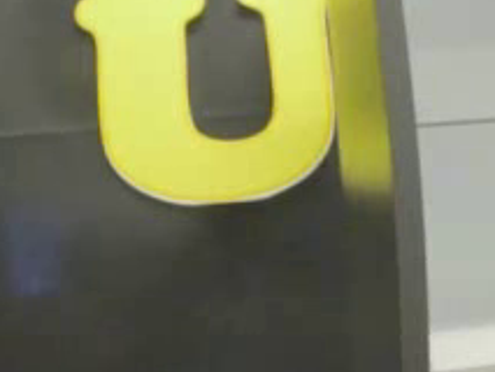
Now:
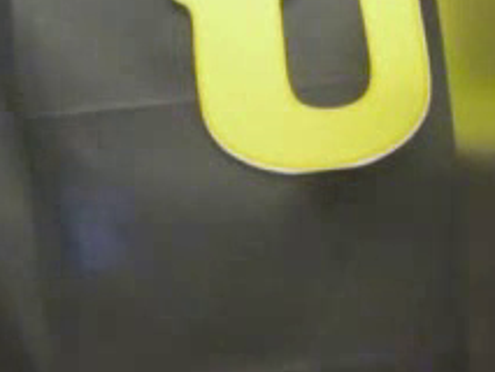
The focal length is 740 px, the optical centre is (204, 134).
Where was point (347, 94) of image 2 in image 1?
[249, 126]
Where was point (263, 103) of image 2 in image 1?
[164, 133]
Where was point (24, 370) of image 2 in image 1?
out of view
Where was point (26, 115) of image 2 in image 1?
out of view
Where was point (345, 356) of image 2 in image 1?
out of view
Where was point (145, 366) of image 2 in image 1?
out of view
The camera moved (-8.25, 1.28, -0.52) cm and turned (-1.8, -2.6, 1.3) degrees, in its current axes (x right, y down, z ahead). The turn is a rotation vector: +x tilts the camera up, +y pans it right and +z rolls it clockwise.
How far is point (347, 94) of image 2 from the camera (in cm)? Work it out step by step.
In image 1: (249, 126)
Lens distortion: too large to triangulate
Estimated depth ≈ 90.3 cm
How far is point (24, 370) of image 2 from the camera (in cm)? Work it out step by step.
In image 1: out of view, so can't triangulate
Estimated depth ≈ 93.5 cm
